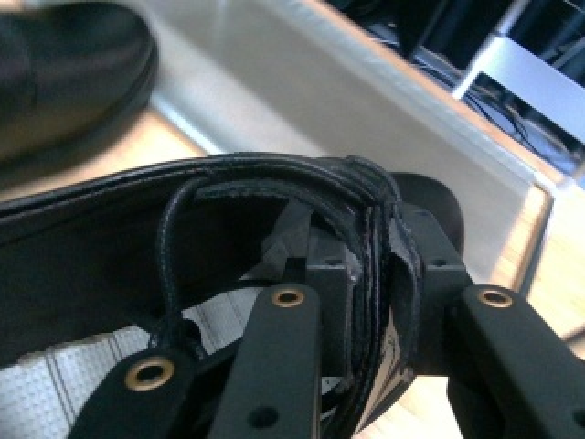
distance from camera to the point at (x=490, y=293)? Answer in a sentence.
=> It's about 7.1 centimetres away.
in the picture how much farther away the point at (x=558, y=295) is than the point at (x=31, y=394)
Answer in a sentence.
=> It's 13.5 centimetres farther away.
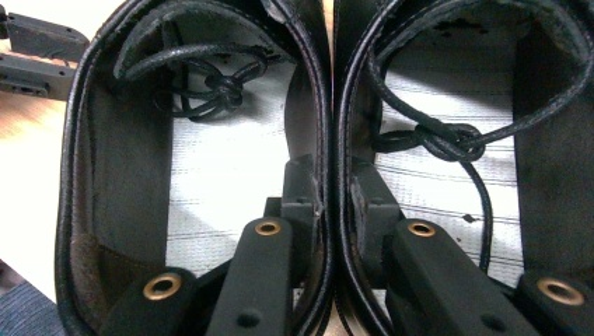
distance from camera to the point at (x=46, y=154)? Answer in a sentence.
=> It's about 20.1 centimetres away.
